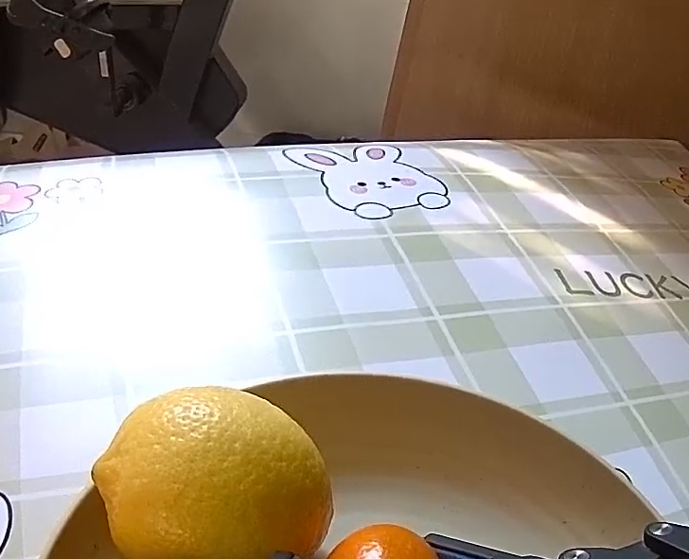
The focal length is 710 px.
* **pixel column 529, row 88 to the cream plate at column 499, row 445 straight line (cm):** 40.3
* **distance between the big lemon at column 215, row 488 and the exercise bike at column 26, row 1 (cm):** 73.1
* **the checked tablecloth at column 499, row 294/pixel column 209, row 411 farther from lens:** checked tablecloth at column 499, row 294
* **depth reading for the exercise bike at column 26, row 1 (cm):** 69.8
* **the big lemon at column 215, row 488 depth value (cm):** 16.0
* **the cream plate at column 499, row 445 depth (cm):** 22.6
